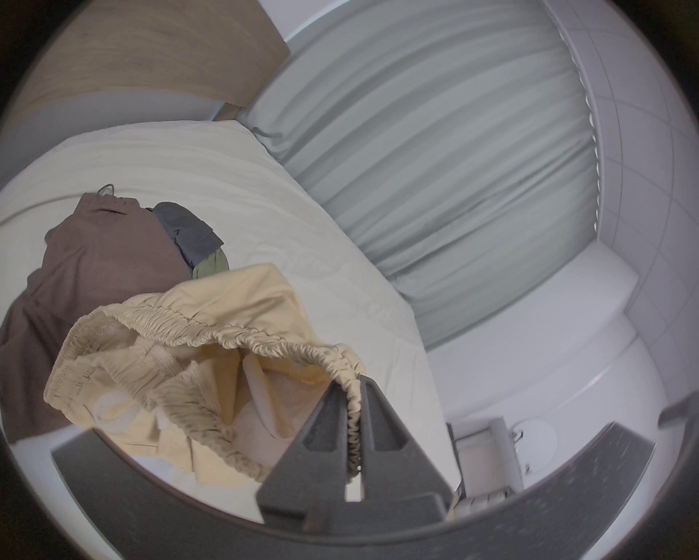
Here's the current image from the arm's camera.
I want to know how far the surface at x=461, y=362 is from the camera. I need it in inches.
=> That's 71.3 inches.
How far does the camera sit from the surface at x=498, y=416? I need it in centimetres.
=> Its depth is about 152.5 centimetres.
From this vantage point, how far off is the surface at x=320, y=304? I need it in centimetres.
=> Close to 58.3 centimetres.
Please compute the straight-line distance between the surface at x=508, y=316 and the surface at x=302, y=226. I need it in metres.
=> roughly 2.273 metres
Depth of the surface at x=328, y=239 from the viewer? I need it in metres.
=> 0.940 metres.
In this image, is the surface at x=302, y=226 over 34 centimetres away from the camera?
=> yes
